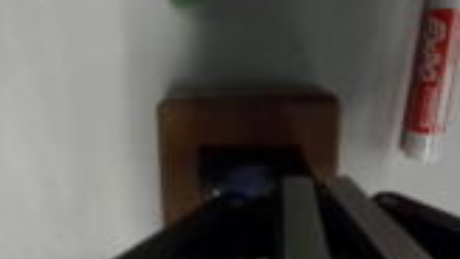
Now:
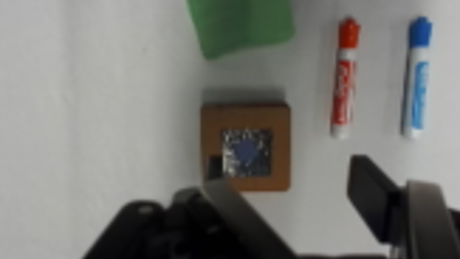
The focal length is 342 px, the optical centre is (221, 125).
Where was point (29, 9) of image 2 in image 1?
out of view
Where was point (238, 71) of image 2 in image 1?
[236, 33]
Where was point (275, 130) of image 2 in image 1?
[308, 150]
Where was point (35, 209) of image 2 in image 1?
out of view
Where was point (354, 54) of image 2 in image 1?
out of view
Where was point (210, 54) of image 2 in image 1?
out of view
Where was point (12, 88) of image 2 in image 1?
out of view
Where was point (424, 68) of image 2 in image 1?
out of view
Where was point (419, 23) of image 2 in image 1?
out of view
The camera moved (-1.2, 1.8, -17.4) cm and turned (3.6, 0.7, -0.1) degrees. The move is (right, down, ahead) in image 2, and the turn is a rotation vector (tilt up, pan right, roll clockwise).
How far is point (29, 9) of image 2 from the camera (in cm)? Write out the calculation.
Same point in image 1: out of view, so can't triangulate
Depth by eye ≈ 35.9 cm
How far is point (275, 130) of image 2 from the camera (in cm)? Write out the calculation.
Same point in image 1: (308, 150)
Lens distortion: small
With the camera's turn undone = (308, 150) rotated by (-3.6, -0.7, 0.1) degrees = (304, 172)
Disparity in y = 172 - 130 = 42 px
Pixels from centre = 172 - 125 = 47 px
Depth = (focal length × move down - pixels from centre × move ahead) / disparity = (342 × 1.8 - 47 × (-17.4)) / 42 = (615.6 - (-817.8)) / 42 = 1433.4 / 42 = 34.1 cm
